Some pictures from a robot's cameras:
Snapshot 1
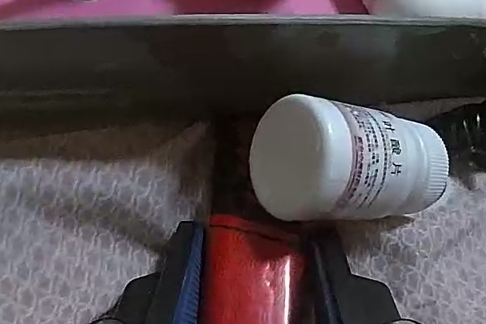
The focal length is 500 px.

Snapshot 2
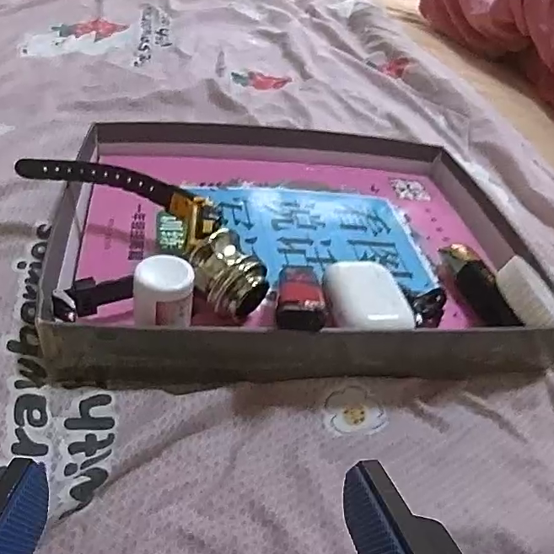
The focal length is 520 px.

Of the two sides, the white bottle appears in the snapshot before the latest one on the right.
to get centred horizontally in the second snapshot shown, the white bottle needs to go right.
